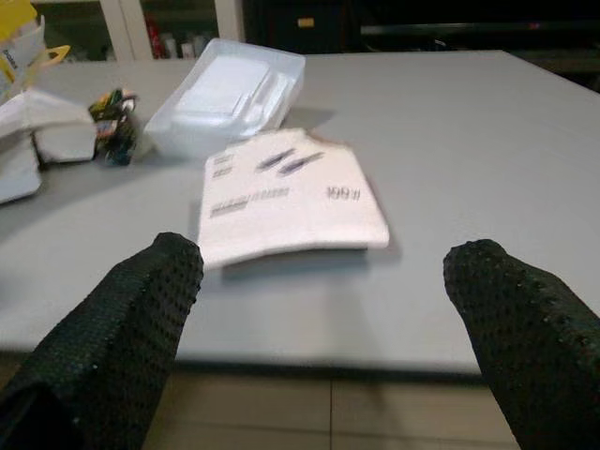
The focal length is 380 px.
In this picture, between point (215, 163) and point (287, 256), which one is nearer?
point (287, 256)

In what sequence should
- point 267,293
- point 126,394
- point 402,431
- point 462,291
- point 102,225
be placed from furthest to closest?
point 402,431
point 102,225
point 267,293
point 462,291
point 126,394

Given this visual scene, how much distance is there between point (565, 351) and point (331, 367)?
0.116m

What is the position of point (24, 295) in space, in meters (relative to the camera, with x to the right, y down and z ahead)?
(-0.146, 0.040, 0.200)

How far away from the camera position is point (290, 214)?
20.6cm

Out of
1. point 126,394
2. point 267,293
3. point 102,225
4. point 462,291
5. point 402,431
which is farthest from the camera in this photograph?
point 402,431

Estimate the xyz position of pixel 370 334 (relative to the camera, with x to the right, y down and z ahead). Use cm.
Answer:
(3.2, 5.1, 16.9)

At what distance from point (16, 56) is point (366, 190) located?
24.9 centimetres

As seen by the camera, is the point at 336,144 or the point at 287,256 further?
the point at 336,144

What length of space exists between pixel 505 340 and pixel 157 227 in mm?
221

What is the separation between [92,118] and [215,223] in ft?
0.859

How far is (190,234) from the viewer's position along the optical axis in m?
0.240

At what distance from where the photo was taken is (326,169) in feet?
0.786

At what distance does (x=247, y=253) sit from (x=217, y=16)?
45.93 inches

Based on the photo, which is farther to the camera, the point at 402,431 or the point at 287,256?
the point at 402,431

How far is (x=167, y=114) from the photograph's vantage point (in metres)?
0.335

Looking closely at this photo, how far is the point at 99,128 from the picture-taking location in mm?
364

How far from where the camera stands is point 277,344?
16.7 centimetres

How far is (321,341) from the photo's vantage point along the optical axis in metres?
0.167

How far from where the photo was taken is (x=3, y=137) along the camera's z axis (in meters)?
0.327

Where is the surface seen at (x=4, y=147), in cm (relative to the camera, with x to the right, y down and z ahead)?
(-24.9, -6.1, 31.6)

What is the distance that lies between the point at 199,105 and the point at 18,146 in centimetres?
15.5

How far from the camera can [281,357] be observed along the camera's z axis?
16.4 cm
